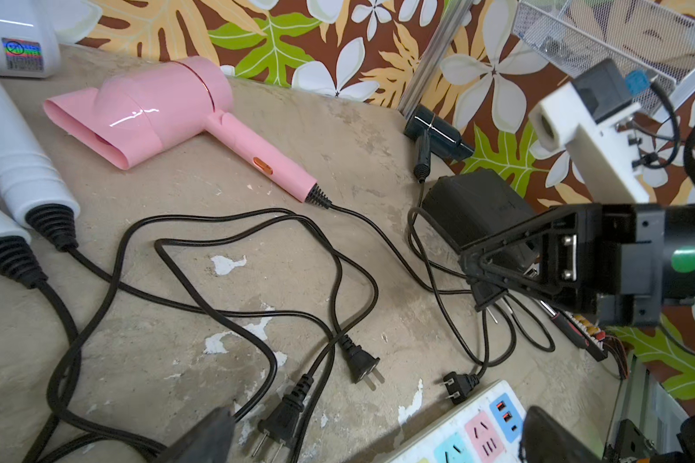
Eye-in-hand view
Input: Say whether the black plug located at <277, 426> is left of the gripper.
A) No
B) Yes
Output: B
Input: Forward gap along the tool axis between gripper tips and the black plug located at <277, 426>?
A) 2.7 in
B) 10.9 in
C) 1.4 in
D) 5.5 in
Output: A
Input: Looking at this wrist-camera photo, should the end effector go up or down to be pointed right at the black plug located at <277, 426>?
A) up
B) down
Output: B
